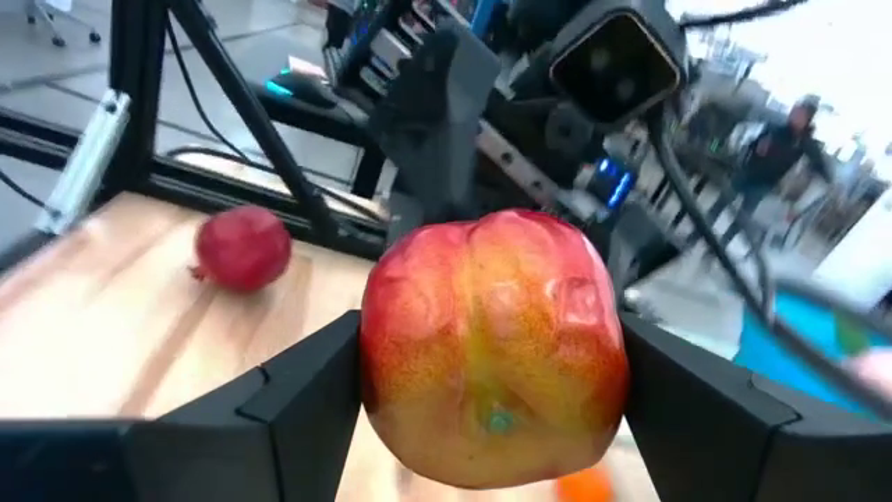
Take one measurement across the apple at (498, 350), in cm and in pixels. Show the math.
True span ≈ 5.3 cm
Edges: (363, 377), (619, 326)
Span in pixels = √((619 − 363)² + (377 − 326)²) = 261 px
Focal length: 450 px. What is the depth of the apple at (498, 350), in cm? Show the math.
Distance from the camera = focal length × true span ÷ span in pixels = 450 × 5.3 ÷ 261 = 9.1 cm
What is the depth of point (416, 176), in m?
0.148
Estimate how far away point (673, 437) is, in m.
0.079
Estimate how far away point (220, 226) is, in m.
0.391
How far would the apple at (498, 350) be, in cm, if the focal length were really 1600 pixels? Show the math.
Distance from the camera = focal length × true span ÷ span in pixels = 1600 × 5.3 ÷ 261 = 32.5 cm
